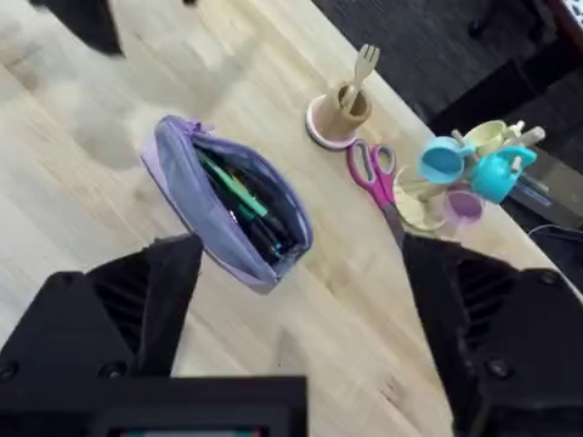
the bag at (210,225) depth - 17.4 inches.
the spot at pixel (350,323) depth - 21.8 inches.
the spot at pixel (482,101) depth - 59.2 inches.
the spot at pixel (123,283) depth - 5.8 inches.
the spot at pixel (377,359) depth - 21.7 inches.
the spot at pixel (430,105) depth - 75.5 inches.
